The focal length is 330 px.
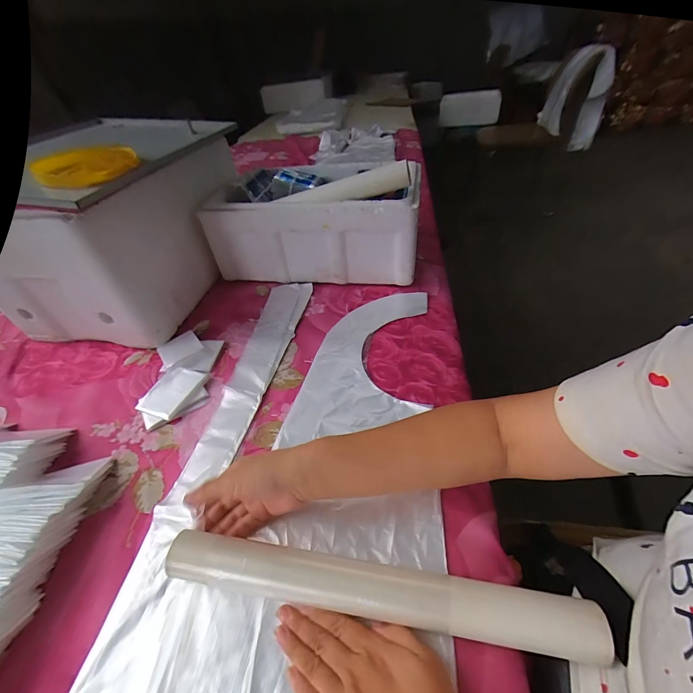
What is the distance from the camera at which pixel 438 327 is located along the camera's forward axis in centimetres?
54.3

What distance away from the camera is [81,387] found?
1.658ft

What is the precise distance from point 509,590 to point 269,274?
589 millimetres

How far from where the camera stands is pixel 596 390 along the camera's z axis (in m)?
0.238

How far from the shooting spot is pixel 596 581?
29.6 centimetres

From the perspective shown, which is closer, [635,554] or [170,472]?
[635,554]

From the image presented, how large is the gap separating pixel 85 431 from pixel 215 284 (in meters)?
0.335

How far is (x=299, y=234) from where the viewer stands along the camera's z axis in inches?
22.53

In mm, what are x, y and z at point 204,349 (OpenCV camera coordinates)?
(-227, 5, 526)

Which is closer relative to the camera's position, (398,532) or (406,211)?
(398,532)

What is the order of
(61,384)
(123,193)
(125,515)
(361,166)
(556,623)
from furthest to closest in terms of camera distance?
(361,166)
(61,384)
(123,193)
(125,515)
(556,623)

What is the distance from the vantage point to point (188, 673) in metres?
0.269

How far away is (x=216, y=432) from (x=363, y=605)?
258mm

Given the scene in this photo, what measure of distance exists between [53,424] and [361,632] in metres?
0.486

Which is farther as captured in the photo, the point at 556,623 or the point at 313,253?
the point at 313,253

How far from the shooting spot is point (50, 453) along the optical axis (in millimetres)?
408

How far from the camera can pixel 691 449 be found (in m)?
0.200

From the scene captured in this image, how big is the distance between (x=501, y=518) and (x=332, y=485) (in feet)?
1.154

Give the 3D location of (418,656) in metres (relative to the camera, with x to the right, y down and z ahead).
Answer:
(0.054, 0.233, 0.246)

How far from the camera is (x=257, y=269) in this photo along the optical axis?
2.122 ft

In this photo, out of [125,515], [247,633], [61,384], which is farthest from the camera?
[61,384]

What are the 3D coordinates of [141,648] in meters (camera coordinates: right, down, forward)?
(-0.177, 0.260, 0.282)

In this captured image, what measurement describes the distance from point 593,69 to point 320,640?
2.964 meters
